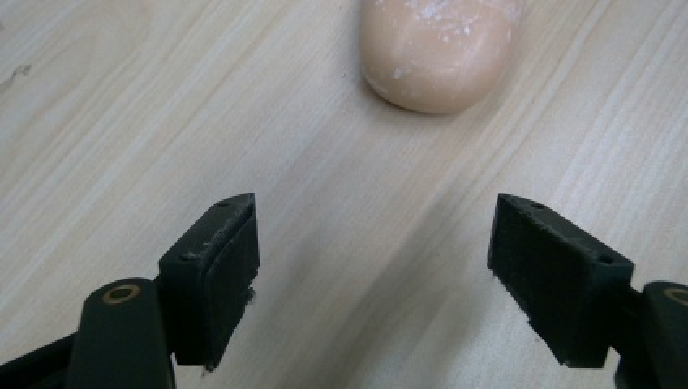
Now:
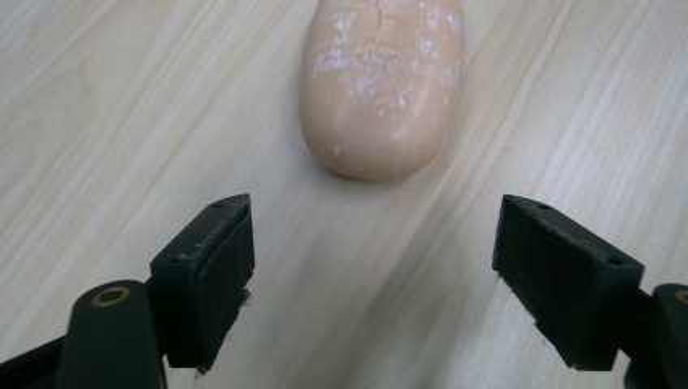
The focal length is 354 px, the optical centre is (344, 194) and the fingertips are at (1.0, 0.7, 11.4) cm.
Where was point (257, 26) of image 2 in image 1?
out of view
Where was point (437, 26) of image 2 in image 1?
out of view
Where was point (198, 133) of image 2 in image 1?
[252, 59]
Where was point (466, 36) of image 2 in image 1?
out of view
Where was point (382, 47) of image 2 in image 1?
out of view
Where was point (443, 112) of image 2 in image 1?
[505, 45]
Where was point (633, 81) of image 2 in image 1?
out of view
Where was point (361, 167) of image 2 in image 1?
[420, 92]
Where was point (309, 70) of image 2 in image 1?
out of view
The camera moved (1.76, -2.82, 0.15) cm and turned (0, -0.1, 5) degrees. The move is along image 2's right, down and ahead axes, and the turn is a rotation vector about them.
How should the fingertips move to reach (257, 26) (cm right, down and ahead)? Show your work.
Same point in image 1: out of view, so can't triangulate
Depth by eye ~ 15.6 cm
Right of the camera = (x - centre x) * depth / focal length = (257 - 344) * 15.6 / 354 = -3.8 cm
Down from the camera = (y - centre y) * depth / focal length = (26 - 194) * 15.6 / 354 = -7.4 cm
From the fingertips = (right, down, depth) - fingertips = (-3.8, -7.4, 15.6) - (1.0, 0.7, 11.4) = (-4.8, -8.1, 4.2) cm
Would the fingertips close on that exact spot? no
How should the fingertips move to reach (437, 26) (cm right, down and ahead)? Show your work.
Same point in image 1: out of view, so can't triangulate
Depth by eye ~ 12.2 cm
Right of the camera = (x - centre x) * depth / focal length = (437 - 344) * 12.2 / 354 = 3.2 cm
Down from the camera = (y - centre y) * depth / focal length = (26 - 194) * 12.2 / 354 = -5.8 cm
From the fingertips = (right, down, depth) - fingertips = (3.2, -5.8, 12.2) - (1.0, 0.7, 11.4) = (2.2, -6.5, 0.8) cm
Would the fingertips close on that exact spot? no
